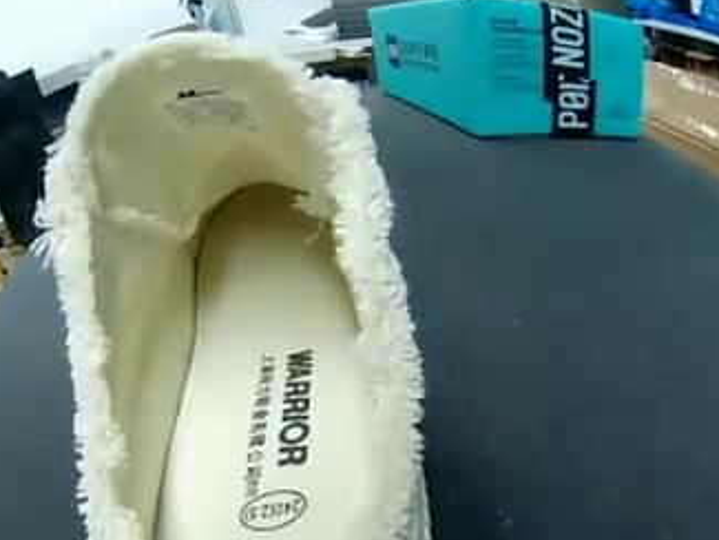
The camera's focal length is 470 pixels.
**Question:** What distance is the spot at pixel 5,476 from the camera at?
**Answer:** That's 14.1 cm.

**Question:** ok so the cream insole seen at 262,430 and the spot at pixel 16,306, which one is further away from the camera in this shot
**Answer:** The spot at pixel 16,306, I'd say.

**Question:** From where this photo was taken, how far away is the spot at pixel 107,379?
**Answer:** About 8.2 cm.

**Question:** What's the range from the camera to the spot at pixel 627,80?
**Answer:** It's 43.4 cm away.

